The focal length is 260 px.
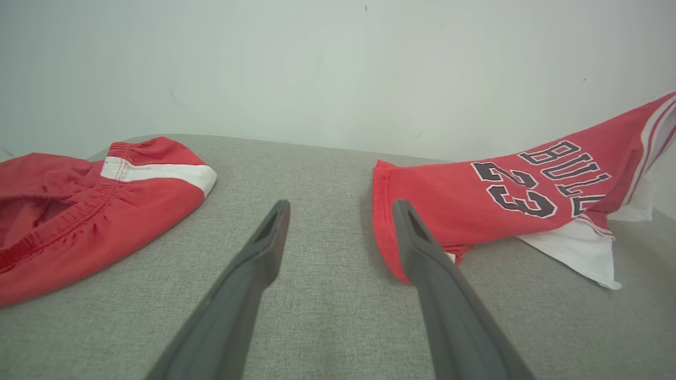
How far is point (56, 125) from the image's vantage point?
58.0 centimetres

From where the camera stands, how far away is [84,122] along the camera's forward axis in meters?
0.582

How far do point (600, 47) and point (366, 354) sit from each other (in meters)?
0.845

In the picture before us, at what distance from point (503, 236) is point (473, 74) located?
482mm

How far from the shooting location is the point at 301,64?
1.796 feet

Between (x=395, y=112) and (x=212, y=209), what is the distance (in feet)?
1.607

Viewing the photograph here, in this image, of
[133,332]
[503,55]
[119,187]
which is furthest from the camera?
[503,55]

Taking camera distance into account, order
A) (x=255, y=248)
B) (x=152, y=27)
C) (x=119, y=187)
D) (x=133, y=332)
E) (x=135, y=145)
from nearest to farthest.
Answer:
(x=255, y=248) < (x=133, y=332) < (x=119, y=187) < (x=135, y=145) < (x=152, y=27)

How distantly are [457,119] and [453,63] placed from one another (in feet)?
0.430

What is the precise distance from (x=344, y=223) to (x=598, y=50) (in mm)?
767

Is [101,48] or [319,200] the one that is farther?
[101,48]

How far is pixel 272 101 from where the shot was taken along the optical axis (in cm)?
58.4

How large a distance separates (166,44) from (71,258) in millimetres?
518

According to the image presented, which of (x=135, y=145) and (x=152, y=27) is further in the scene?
(x=152, y=27)

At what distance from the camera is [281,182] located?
324 millimetres

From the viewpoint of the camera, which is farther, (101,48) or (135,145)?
(101,48)

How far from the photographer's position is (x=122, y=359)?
153 mm

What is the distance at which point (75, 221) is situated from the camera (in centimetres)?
21.4

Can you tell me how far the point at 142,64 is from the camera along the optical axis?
0.527m

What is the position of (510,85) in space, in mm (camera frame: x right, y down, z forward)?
(407, -277, 590)

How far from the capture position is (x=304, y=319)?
18.8 centimetres

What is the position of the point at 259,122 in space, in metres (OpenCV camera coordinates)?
(-0.191, -0.189, 0.606)

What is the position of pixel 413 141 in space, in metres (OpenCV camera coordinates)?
(0.192, -0.155, 0.651)
